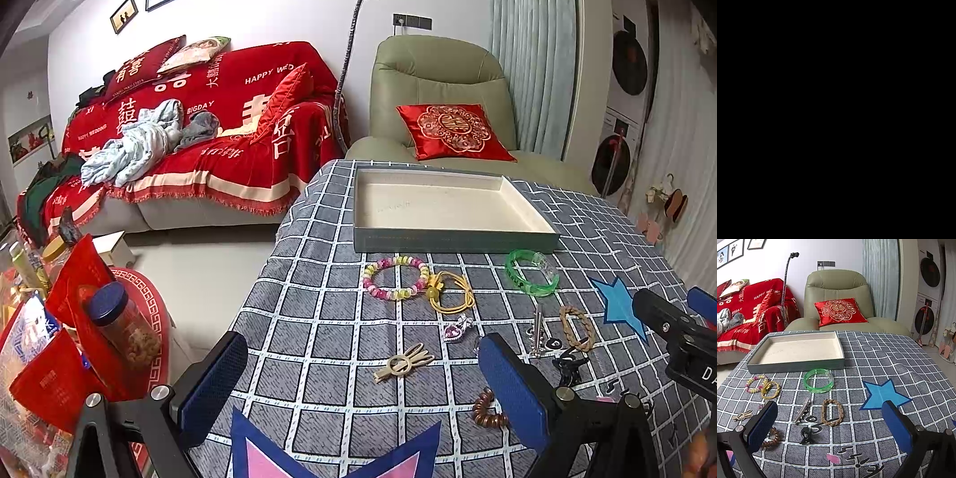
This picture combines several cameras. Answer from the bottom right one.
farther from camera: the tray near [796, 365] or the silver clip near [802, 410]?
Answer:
It's the tray.
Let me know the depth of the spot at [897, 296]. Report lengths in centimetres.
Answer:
Approximately 107.9 centimetres.
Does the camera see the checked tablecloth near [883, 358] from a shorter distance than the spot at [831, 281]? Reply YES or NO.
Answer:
YES
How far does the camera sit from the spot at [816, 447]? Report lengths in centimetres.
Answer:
I'd say 16.5 centimetres.
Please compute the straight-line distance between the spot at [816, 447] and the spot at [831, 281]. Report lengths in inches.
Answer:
Best guess: 57.6 inches.
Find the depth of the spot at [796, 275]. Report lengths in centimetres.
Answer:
144.2 centimetres or so.
